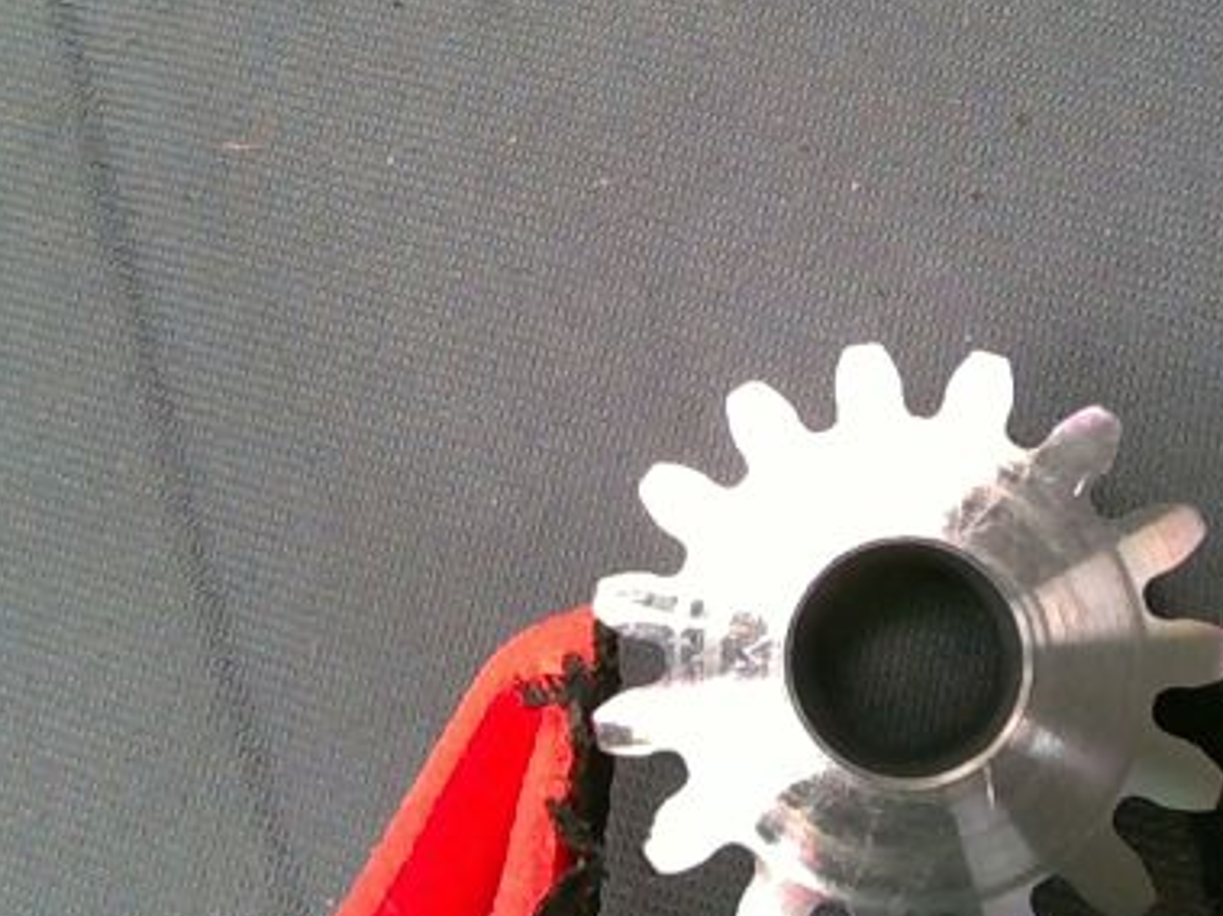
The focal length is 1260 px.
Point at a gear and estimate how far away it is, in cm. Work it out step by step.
Location: (895, 507)
Opposite edges: (736, 488), (1143, 911)
Apparent size = sqrt((1143 - 736)**2 + (911 - 488)**2) = 587 px
Real size ~ 3.7 cm
Depth = focal length * real size / apparent size = 1260 * 3.7 / 587 = 7.9 cm
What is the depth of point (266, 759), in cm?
10.4
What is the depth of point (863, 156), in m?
0.112
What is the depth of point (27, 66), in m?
0.121
